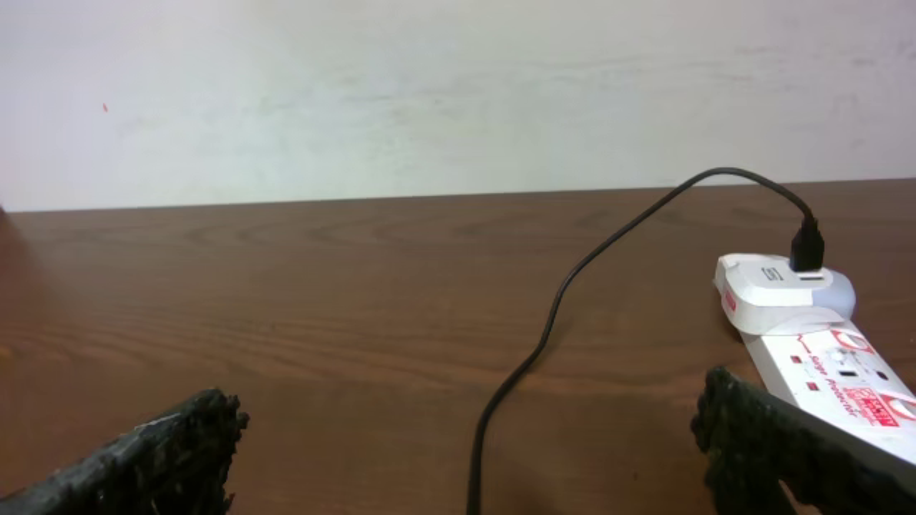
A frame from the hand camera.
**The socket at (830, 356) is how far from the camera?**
11.0 in.

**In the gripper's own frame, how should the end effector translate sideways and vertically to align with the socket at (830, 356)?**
9.0 in to the right, 4.0 in down.

